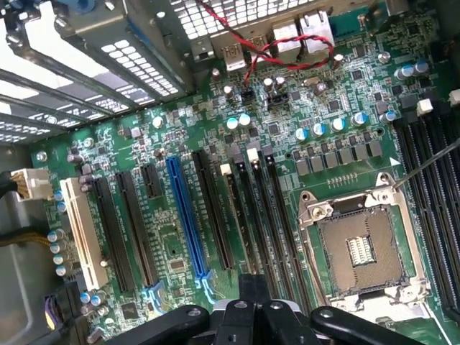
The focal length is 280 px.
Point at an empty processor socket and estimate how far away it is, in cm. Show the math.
Location: (359, 251)
Edges: (352, 213), (370, 290)
Size in pixels = sqrt((370 - 352)**2 + (290 - 213)**2) = 79 px
Actual size ~ 5.7 cm
Distance from the camera = focal length * actual size / size in pixels = 280 * 5.7 / 79 = 20.2 cm
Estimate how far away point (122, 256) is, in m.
0.22
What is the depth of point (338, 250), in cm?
20.5
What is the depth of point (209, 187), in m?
0.20
